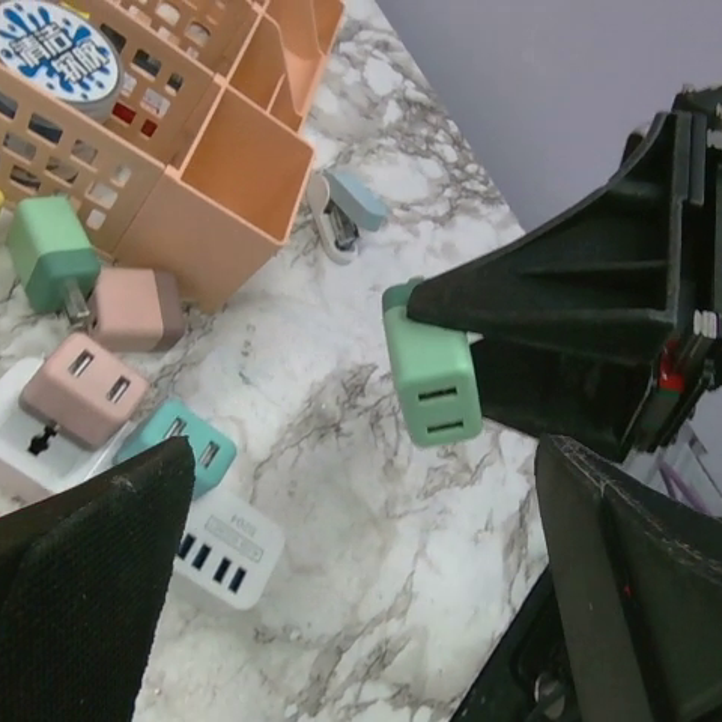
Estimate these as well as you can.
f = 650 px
From the camera's view, which side of the gripper, left or right, is opposite the side the teal charger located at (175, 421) is on?
(A) left
(B) right
Answer:
B
Would shifting the gripper slightly leftward, as seen by the camera, bring it nearer to the white power strip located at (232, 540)?
(A) no
(B) yes
Answer:
B
In the camera's view, which way, left or right, should the teal charger be pushed to move it away from the gripper?
(A) left
(B) right
Answer:
A
With the gripper at the image centre, which of its sides is more likely to bump the white power strip, left or right?
(A) left
(B) right
Answer:
A
